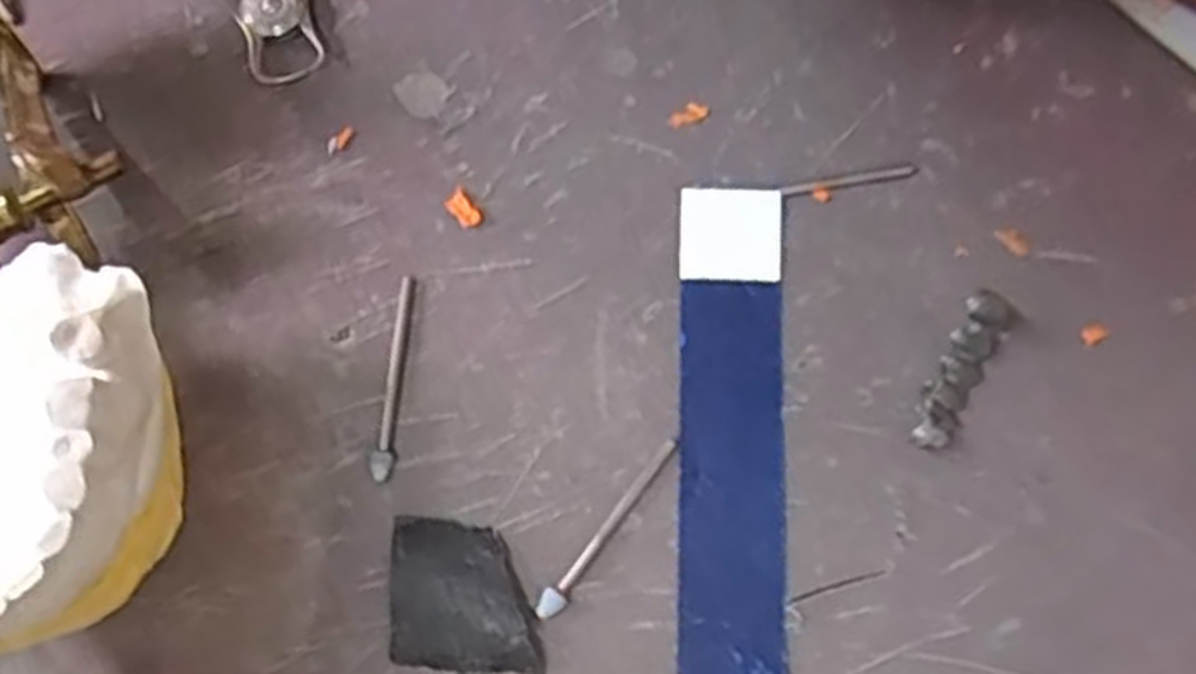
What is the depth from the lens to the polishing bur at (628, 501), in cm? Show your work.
Edge pixels: (677, 446), (538, 617)
Physical size across the view ≈ 4.3 cm
Apparent size = √((677 - 538)² + (617 - 446)²) = 220 px
Focal length ≈ 1100 px
Distance from the camera = focal length · physical size / apparent size = 1100 · 4.3 / 220 = 21.5 cm
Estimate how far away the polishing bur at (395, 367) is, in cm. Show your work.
Edge pixels: (414, 278), (379, 483)
Physical size across the view ≈ 4.2 cm
Apparent size = √((414 - 379)² + (483 - 278)²) = 208 px
Distance from the camera = focal length · physical size / apparent size = 1100 · 4.2 / 208 = 22.2 cm
